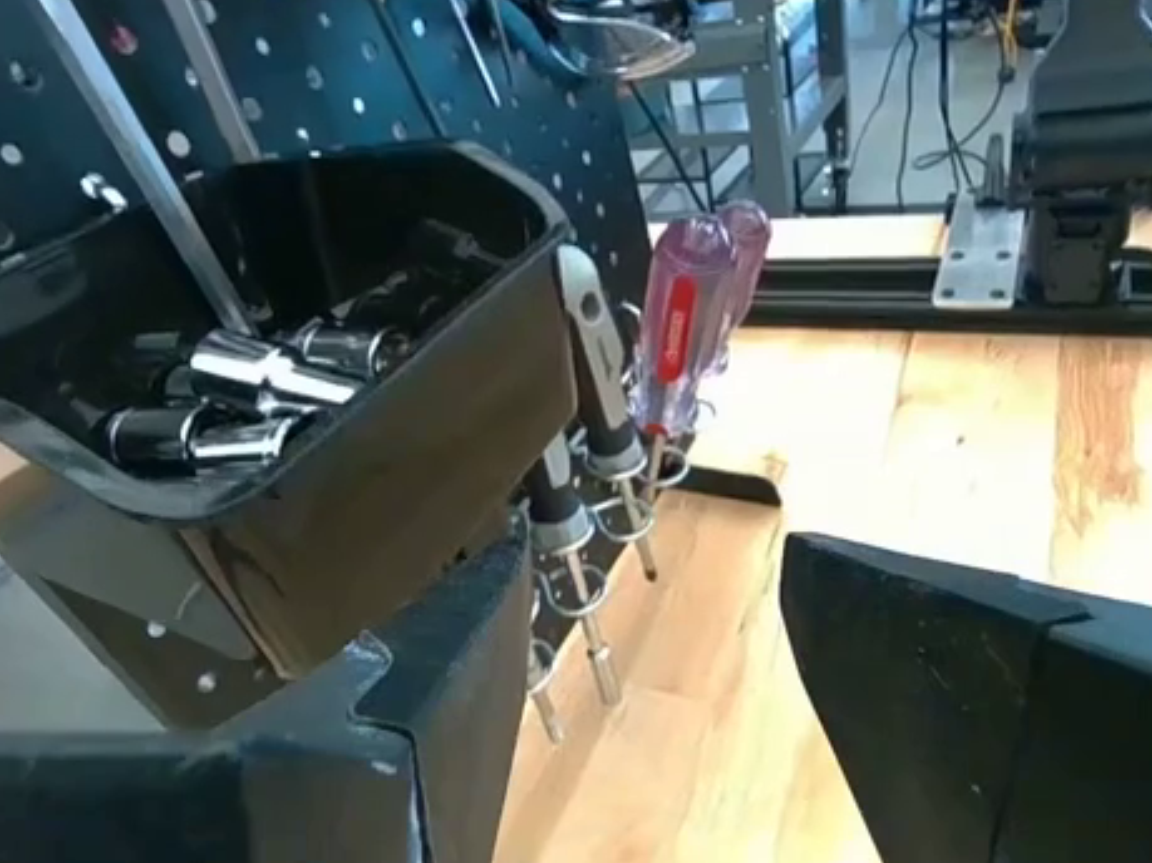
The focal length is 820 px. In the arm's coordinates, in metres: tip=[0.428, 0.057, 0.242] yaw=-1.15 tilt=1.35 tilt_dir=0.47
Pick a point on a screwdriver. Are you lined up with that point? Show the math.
Screwdriver: pixel (696, 252)
Spot straight below the gripper: below the image
Gap right in the image ≈ 0.018 m
Gap up in the image ≈ 0.174 m
Image right, in the arm's axes = (cos(yaw), sin(yaw)) = (cos(-1.15), sin(-1.15)) = (0.408, -0.913)
Image up, in the arm's axes = (-sin(yaw), cos(yaw)) = (0.913, 0.408)
Move = gap right × image right + gap up × image up = 0.018 × (0.408, -0.913) + 0.174 × (0.913, 0.408) = (0.166, 0.055) m
New position = tip + move = (0.428, 0.057) + (0.166, 0.055) = (0.594, 0.112) m
Length of the move = √(0.166² + 0.055²) = 0.175 m
Lined up (within 0.02 m)? 0.175 ≥ 0.02, so no
